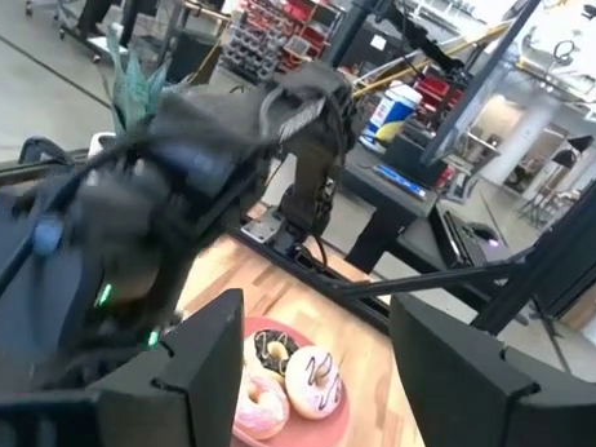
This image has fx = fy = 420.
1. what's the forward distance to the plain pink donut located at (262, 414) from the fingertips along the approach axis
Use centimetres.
25.1 centimetres
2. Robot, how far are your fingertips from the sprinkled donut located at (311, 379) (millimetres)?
401 millimetres
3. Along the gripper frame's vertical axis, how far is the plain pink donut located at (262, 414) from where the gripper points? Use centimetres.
down 26.8 centimetres
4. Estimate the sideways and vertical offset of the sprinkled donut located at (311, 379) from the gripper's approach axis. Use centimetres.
right 2.0 centimetres, then down 26.3 centimetres
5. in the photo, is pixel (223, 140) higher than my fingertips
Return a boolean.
true
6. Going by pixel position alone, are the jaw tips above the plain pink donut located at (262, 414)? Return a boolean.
true
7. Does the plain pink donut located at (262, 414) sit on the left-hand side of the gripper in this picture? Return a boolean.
true
